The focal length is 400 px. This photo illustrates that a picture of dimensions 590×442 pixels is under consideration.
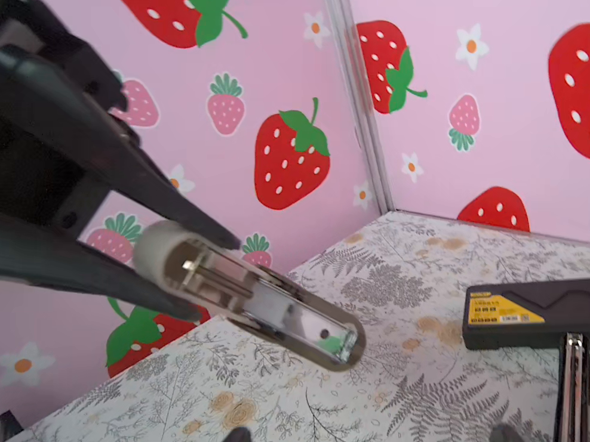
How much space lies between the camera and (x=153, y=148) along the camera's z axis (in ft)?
2.292

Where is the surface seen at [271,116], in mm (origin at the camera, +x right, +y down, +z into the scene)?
(-36, -186, 784)

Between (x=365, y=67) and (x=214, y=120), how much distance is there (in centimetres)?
33.0

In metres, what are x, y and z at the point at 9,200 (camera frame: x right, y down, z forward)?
(-0.096, -0.007, 0.162)

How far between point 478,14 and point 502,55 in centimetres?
7.1

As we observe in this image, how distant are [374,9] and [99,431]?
75.9cm

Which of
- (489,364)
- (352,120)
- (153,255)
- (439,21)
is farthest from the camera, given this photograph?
(352,120)

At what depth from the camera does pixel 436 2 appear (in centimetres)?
62.8

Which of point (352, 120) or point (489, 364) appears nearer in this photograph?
point (489, 364)

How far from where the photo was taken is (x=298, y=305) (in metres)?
0.182

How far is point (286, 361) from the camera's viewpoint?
0.530m

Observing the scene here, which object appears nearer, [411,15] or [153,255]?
[153,255]

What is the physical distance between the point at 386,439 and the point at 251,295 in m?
0.274

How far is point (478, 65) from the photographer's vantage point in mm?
604

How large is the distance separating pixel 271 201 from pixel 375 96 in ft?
0.994

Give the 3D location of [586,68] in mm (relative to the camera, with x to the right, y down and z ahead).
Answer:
(384, -190, 467)

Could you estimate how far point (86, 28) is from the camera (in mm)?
640

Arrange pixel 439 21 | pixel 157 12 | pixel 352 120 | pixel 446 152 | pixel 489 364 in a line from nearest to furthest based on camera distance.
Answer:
pixel 489 364, pixel 439 21, pixel 157 12, pixel 446 152, pixel 352 120

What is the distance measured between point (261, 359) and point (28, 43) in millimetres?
458

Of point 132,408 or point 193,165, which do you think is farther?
point 193,165

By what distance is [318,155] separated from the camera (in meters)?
0.844

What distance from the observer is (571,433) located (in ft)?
0.883

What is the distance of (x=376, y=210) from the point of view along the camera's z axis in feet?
3.075
